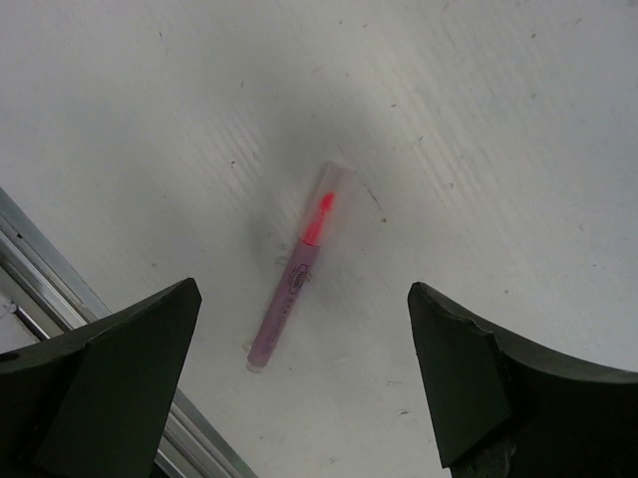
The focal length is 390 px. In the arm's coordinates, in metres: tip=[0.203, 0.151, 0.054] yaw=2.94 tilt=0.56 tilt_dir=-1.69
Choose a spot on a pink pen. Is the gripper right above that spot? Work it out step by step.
Pink pen: at (324, 199)
Spot straight below the gripper: (310, 254)
Gap right in the image ≈ 0.007 m
Gap up in the image ≈ 0.026 m
Image right, in the arm's axes = (cos(yaw), sin(yaw)) = (cos(2.94), sin(2.94)) = (-0.980, 0.200)
Image up, in the arm's axes = (-sin(yaw), cos(yaw)) = (-0.200, -0.980)
Move = gap right × image right + gap up × image up = 0.007 × (-0.980, 0.200) + 0.026 × (-0.200, -0.980) = (-0.012, -0.024) m
Target = tip + move = (0.203, 0.151) + (-0.012, -0.024) = (0.191, 0.127) m
Length of the move = √((-0.012)² + (-0.024)²) = 0.027 m
Lined up (within 0.02 m)? 0.027 ≥ 0.02, so no
